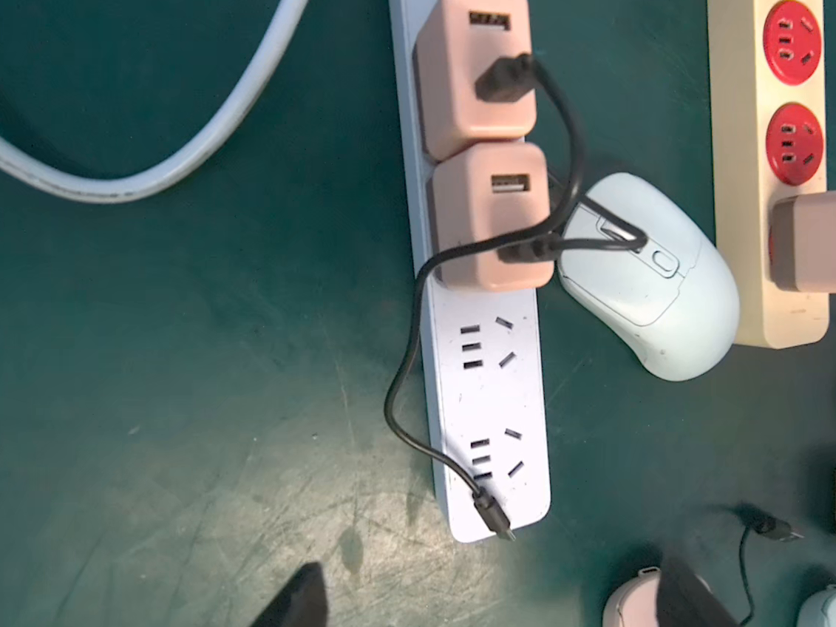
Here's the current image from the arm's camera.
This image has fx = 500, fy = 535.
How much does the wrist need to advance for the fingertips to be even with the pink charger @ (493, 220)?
0.072 metres
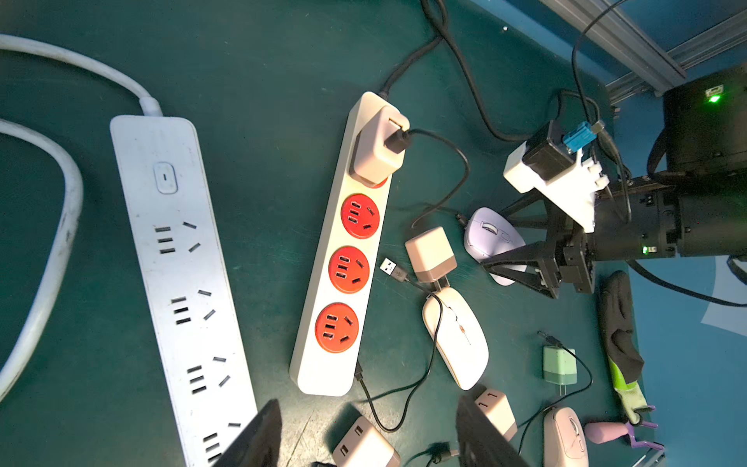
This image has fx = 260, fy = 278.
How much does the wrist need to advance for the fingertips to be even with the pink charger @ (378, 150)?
0.131 metres
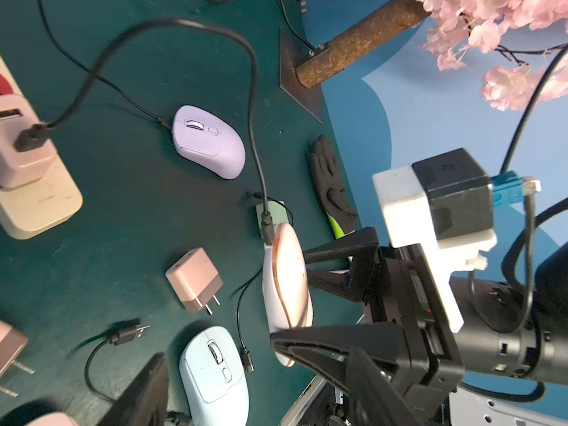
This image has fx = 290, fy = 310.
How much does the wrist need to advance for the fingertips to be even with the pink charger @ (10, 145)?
0.087 metres
